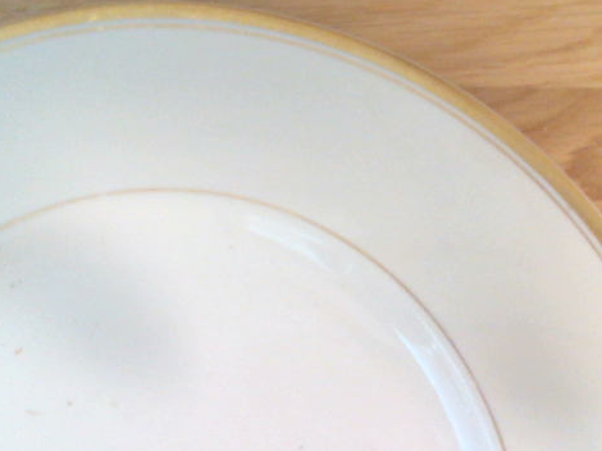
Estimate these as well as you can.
> Give the depth of the spot at column 89, row 306 relative to the camera. Tell me briefly.
19.7 cm, roughly.
> How far away does the spot at column 502, row 113 sit from the point where this was shot? Answer in a sentence.
It's roughly 18.9 cm from the lens.
> Less than 9 cm between the lens and the spot at column 71, row 297?
nope
> Depth reading at the spot at column 173, row 433? Tell me briefly.
About 19.3 cm from the camera.
